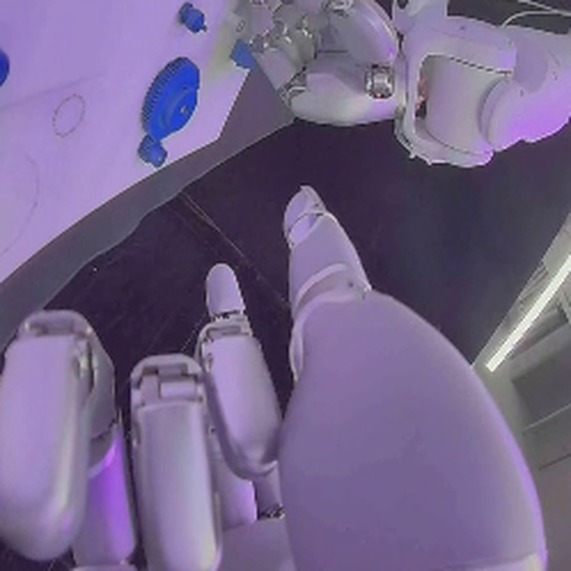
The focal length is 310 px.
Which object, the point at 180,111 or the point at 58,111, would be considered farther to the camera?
the point at 180,111

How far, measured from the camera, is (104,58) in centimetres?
14.9

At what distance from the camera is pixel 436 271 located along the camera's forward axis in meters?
1.10

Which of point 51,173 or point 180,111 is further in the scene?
point 180,111

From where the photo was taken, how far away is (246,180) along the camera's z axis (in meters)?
0.93

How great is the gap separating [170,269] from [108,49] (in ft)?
2.33

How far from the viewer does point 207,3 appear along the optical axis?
0.673 feet

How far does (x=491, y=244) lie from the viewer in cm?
105.7

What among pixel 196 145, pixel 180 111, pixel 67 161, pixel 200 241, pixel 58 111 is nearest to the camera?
pixel 58 111

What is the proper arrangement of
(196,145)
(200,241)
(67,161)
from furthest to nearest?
(200,241)
(196,145)
(67,161)

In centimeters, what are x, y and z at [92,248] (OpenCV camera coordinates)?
(-19.4, -3.4, 28.0)

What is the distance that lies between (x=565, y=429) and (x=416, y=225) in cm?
235.8

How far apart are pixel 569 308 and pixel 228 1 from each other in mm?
3005

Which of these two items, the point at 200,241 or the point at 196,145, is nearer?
the point at 196,145

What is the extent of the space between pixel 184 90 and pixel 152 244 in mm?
625

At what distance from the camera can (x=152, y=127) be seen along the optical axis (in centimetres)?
23.3

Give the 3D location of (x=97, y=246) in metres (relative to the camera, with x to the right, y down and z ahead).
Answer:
(-0.193, -0.036, 0.287)

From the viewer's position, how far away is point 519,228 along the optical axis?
1.03 meters

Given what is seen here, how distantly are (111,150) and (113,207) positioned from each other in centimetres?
6.7

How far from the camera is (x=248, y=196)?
0.94 m

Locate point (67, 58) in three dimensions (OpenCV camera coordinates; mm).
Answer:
(-108, -92, 119)

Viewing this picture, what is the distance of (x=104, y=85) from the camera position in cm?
17.1

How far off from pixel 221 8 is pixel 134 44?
0.09 metres
